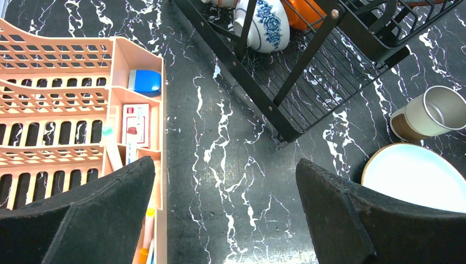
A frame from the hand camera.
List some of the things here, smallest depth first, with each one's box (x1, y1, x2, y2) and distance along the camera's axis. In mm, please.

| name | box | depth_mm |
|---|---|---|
| white tube | [125, 127, 138, 165] | 294 |
| peach plastic basket | [0, 19, 167, 263] | 316 |
| white red box | [122, 104, 149, 147] | 354 |
| blue floral white cup | [233, 0, 290, 53] | 372 |
| white plate | [362, 144, 466, 213] | 407 |
| beige metal cup | [390, 86, 466, 141] | 411 |
| black metal dish rack | [175, 0, 463, 142] | 452 |

